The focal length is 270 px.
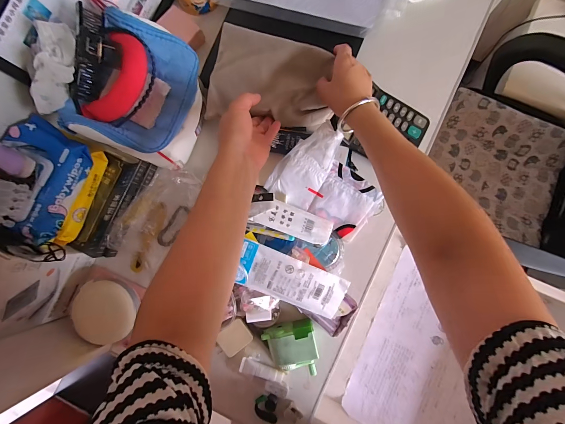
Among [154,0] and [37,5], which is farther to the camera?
[154,0]

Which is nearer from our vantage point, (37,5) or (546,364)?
(546,364)

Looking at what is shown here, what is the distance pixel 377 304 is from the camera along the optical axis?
60.2 cm

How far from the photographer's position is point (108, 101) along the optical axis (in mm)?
380

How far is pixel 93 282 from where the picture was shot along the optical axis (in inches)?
18.44

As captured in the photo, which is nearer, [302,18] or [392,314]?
[302,18]

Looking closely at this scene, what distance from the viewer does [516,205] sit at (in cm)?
81.0

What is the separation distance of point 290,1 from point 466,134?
0.681 meters

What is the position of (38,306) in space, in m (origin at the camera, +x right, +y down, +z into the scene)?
(-0.390, 0.152, 0.434)

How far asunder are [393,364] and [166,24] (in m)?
0.813

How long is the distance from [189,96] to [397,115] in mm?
351

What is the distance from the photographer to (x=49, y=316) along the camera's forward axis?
0.463 meters

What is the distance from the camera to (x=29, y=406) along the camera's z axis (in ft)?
3.943

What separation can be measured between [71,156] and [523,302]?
553mm

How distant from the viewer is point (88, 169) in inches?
16.89

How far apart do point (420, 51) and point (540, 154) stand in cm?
61.0

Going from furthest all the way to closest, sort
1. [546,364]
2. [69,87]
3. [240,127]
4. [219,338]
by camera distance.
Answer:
[219,338] > [69,87] > [240,127] > [546,364]

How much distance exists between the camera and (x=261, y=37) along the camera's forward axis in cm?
42.9

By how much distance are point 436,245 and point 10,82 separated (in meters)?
0.586

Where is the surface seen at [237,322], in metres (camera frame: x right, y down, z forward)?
(-0.078, 0.190, 0.464)

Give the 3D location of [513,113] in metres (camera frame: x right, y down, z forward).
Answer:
(0.683, -0.291, 0.802)

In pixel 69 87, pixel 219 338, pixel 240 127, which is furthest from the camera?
pixel 219 338

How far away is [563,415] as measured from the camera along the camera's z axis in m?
0.153
